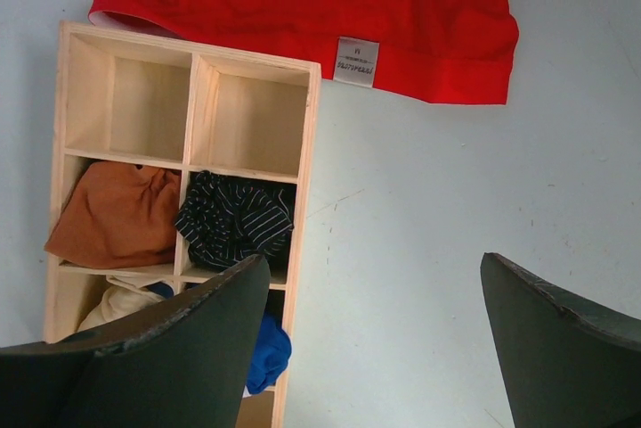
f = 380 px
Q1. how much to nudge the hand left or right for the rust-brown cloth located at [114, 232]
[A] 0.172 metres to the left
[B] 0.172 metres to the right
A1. A

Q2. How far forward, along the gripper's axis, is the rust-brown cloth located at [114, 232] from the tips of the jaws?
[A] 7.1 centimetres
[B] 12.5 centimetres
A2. A

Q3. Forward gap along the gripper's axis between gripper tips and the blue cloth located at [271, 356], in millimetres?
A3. 11 millimetres.

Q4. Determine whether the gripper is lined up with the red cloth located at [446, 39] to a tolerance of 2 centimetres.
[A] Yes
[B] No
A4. B

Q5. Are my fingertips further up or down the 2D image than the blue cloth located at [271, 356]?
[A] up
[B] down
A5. A

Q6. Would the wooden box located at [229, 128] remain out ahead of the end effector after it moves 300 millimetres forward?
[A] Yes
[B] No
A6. B

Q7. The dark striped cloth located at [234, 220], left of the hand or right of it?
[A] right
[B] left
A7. B

